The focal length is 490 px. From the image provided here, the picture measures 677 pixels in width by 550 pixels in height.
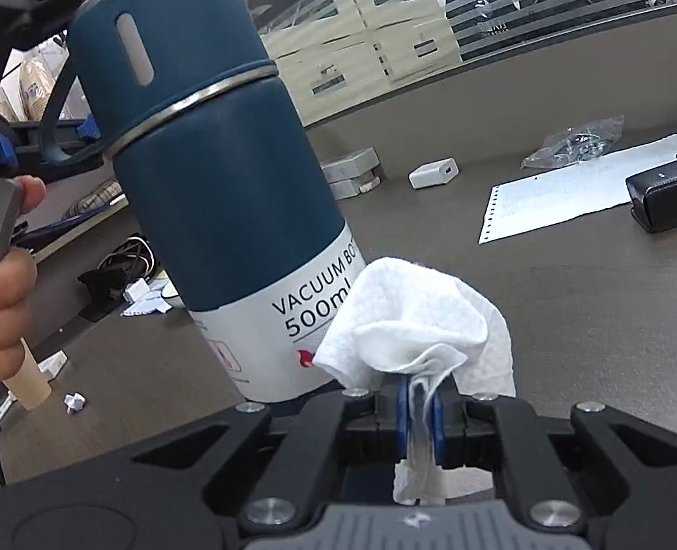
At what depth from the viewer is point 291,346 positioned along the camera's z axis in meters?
0.14

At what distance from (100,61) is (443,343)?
120 millimetres

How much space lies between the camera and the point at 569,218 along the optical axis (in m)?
0.33

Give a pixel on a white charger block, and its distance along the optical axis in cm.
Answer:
[435, 173], 55.9 cm

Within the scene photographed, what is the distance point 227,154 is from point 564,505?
0.11 metres

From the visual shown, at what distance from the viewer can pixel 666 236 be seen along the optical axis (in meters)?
0.25

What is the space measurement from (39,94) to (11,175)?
2.467ft

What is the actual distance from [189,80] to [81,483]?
0.10 metres

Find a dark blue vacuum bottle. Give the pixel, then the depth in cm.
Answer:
[213,160], 12.7 cm

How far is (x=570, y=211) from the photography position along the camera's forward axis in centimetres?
34.3

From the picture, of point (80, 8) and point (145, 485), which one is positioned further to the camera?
point (80, 8)

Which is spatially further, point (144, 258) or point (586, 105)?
point (144, 258)

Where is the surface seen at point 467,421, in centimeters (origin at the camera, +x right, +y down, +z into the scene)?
(2.6, 3.1, 9.5)

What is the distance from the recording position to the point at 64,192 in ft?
3.15

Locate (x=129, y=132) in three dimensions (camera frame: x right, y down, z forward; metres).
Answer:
(-0.059, -0.038, 0.121)

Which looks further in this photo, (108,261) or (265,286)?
(108,261)

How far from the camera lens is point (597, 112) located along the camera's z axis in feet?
1.49

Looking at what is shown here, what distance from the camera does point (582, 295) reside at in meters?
0.25

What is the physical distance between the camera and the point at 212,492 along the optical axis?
0.07 meters

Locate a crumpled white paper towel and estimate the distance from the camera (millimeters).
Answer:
[419, 327], 118 millimeters
